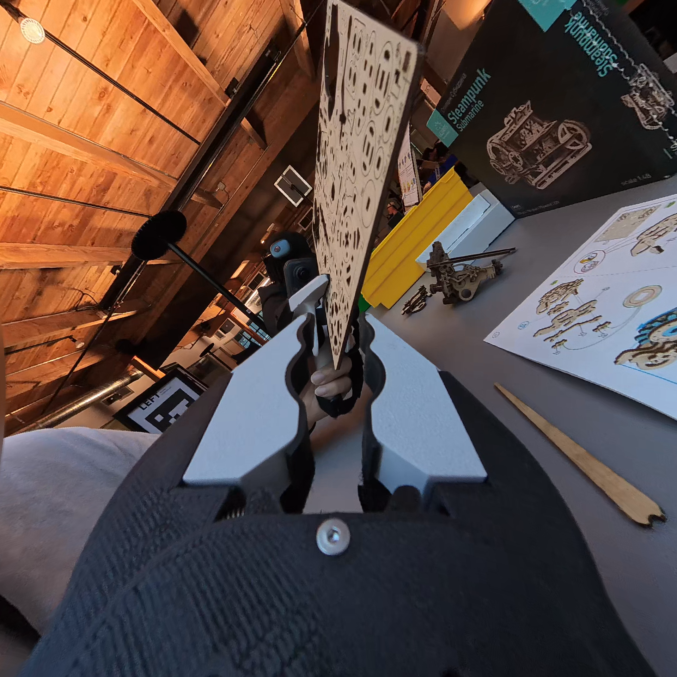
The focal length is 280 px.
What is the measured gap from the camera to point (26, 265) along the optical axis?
2.730m

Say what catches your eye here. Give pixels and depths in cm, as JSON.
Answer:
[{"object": "black model box", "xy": [567, 110], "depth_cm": 21.2}, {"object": "partly built wooden model", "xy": [458, 274], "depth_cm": 31.5}, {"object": "yellow bin", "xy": [410, 249], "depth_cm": 57.1}, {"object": "pointed wooden stick", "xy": [579, 454], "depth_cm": 11.9}, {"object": "grey table", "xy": [511, 441], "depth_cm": 7.1}, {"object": "open instruction booklet", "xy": [604, 300], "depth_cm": 16.3}]

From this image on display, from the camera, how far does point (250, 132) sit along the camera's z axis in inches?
158.98

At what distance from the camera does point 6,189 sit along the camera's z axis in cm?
234.9

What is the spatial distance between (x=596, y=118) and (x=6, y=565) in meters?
0.570

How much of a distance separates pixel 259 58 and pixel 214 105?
837 mm

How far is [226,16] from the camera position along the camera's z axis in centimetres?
288.6

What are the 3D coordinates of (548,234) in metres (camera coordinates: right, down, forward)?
(0.207, -0.103, 0.281)

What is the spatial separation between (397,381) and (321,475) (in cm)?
25.7

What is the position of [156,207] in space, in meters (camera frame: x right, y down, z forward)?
(-2.575, -1.843, 4.008)

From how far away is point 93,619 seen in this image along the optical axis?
4.4 cm

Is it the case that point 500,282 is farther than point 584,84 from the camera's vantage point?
Yes

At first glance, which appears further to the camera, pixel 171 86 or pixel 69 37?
pixel 171 86

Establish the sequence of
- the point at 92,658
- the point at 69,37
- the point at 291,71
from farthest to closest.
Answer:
the point at 291,71, the point at 69,37, the point at 92,658

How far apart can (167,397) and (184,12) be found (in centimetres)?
360.2

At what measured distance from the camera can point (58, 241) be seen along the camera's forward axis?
10.515ft

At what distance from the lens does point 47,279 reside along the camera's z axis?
3398 mm

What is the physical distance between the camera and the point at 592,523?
10.2 centimetres
